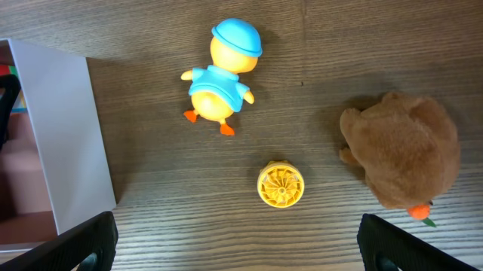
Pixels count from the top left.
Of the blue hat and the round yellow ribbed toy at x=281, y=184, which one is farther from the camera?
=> The round yellow ribbed toy
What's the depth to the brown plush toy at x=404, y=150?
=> Approximately 198 mm
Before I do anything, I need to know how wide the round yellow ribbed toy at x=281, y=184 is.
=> Approximately 51 mm
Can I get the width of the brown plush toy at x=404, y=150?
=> Approximately 95 mm
